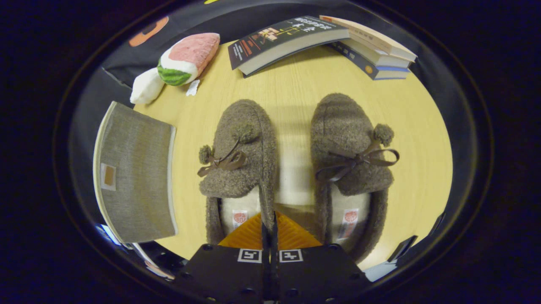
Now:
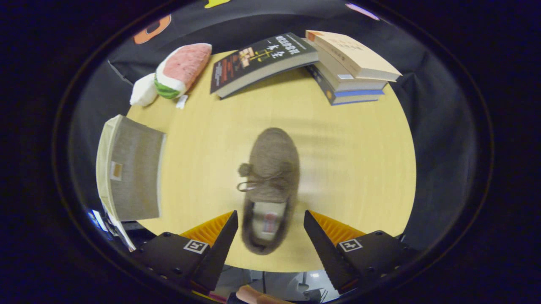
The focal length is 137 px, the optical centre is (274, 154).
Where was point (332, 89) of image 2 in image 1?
[372, 63]
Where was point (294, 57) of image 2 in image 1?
[327, 32]
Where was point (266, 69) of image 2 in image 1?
[299, 40]
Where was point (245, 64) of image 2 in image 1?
[272, 38]
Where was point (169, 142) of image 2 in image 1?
[180, 136]
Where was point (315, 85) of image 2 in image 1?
[349, 62]
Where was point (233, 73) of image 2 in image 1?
[259, 46]
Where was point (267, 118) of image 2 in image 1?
[313, 91]
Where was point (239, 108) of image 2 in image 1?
[272, 84]
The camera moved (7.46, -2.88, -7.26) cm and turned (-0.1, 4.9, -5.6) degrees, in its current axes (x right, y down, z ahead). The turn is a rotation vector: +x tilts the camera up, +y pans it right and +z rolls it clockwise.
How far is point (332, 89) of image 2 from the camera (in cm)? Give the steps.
Same point in image 1: (372, 63)
Lens distortion: too large to triangulate
Depth ~ 23.4 cm
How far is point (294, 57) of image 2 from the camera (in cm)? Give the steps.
Same point in image 1: (327, 32)
Lens distortion: too large to triangulate
Depth ~ 20.6 cm
